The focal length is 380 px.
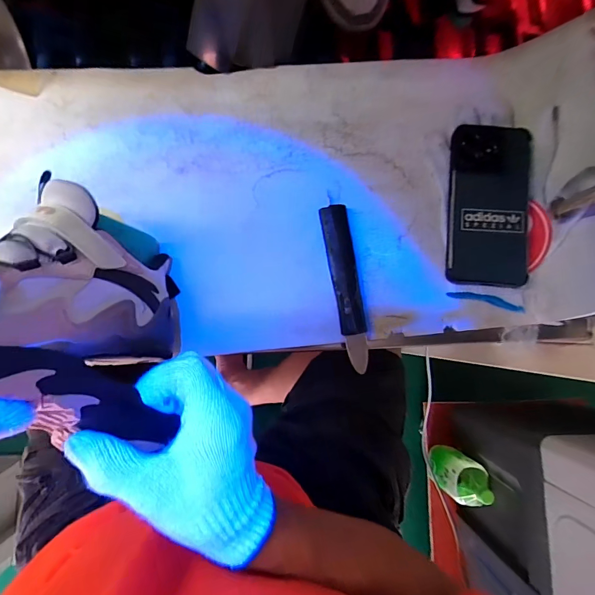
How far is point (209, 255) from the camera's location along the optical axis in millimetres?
385

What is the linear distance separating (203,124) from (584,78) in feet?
1.23

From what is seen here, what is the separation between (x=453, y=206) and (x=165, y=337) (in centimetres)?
30.7

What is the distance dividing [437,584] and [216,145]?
0.47 metres

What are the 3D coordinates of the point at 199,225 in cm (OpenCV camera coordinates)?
(-10.0, -7.3, 38.6)

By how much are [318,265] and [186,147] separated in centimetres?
18.1

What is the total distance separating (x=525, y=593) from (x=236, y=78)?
0.94 m

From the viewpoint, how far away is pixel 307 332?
38.2cm

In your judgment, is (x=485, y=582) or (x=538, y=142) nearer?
(x=538, y=142)

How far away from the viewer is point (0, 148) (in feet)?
1.24

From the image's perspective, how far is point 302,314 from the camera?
1.259 feet

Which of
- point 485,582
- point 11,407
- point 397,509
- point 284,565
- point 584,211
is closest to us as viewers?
point 11,407

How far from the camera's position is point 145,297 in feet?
1.01

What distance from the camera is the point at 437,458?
93.0 cm

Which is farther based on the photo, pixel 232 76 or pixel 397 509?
pixel 397 509

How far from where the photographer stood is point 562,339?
47.0cm

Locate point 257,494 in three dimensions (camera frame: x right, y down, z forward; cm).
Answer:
(-2.9, 14.4, 27.7)

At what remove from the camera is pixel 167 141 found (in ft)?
1.27

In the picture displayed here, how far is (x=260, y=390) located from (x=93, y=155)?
60.6cm

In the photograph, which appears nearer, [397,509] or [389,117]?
[389,117]

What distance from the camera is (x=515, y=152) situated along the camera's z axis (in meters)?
0.38

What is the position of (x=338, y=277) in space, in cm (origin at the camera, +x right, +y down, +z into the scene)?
(4.0, -2.0, 37.6)

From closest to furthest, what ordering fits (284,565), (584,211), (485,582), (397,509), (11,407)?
1. (11,407)
2. (284,565)
3. (584,211)
4. (397,509)
5. (485,582)
